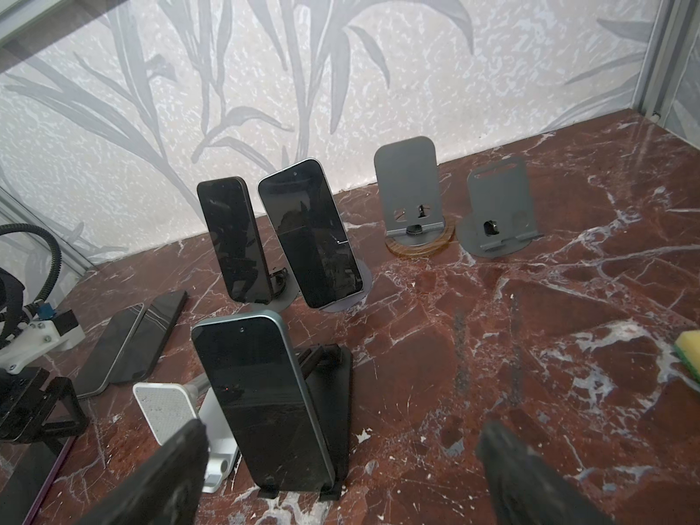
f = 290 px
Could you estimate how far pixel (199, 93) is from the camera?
49.1cm
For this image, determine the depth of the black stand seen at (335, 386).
29.5cm
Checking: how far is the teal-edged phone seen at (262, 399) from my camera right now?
20.8cm
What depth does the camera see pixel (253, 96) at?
49.3cm
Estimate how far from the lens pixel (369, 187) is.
53.5cm
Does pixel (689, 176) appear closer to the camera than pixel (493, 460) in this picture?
no
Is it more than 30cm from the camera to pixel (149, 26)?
yes
